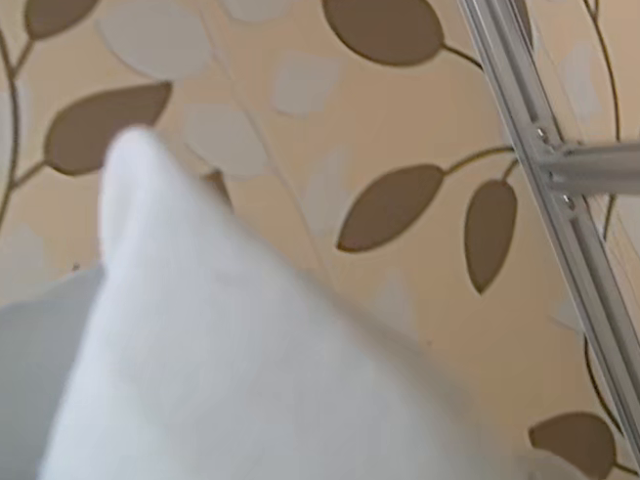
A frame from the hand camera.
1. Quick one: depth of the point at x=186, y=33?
55.8 cm
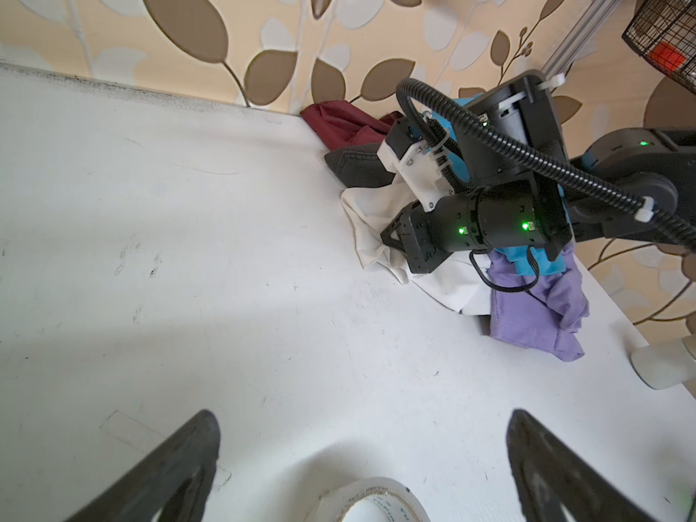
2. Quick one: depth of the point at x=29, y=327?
21.6 cm
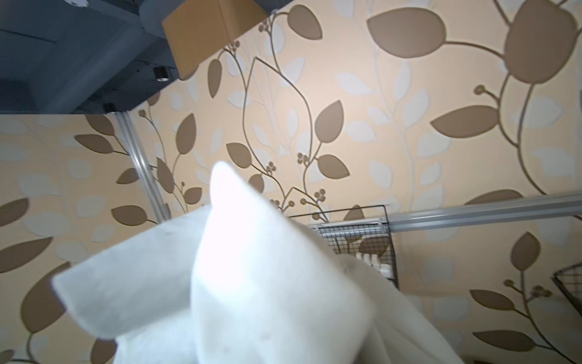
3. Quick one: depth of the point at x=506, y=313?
46.2 cm
